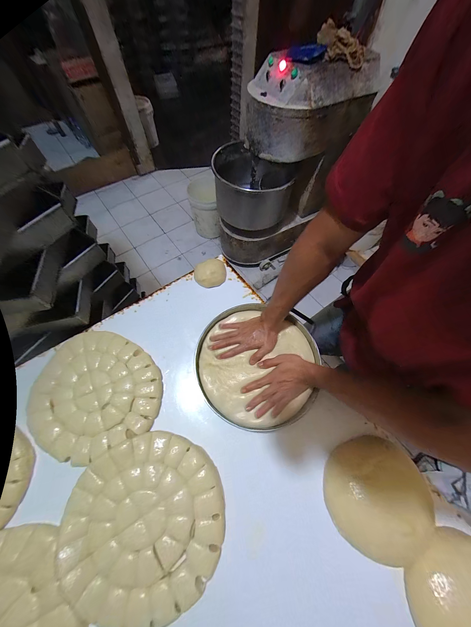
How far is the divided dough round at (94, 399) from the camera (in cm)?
51.3
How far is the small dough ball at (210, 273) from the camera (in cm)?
67.7
